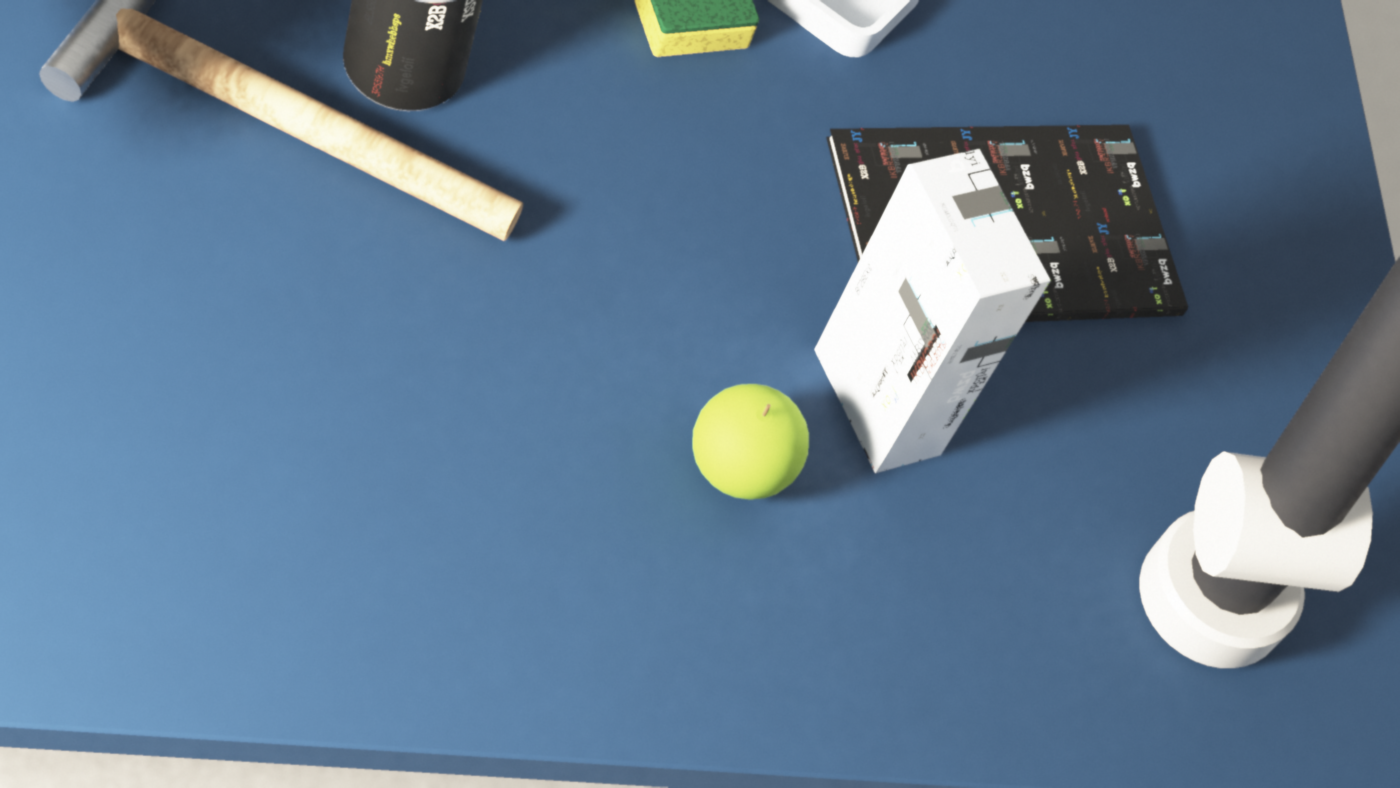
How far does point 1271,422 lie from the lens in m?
1.514

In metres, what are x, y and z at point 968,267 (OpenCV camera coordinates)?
(0.138, -0.065, 1.281)

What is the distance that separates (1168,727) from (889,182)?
37.6 cm

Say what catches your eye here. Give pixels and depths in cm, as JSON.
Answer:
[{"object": "box", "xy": [930, 309], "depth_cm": 132.3}]

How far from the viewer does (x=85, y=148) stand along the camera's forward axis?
4.658ft

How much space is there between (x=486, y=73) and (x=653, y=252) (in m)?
0.156

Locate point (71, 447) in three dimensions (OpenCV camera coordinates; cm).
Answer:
(-33.4, 2.8, 132.1)

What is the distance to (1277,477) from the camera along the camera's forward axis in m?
1.310

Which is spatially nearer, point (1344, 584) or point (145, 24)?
point (1344, 584)

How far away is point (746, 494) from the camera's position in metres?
1.371

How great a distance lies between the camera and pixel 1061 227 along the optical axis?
154.3 centimetres

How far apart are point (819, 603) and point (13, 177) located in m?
0.512

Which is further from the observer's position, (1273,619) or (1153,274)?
(1153,274)

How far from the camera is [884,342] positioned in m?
1.380

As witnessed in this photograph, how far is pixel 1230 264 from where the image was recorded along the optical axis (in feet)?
5.154

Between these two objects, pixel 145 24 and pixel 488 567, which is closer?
pixel 488 567

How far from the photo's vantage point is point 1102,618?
1414 mm

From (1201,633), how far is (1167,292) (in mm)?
246
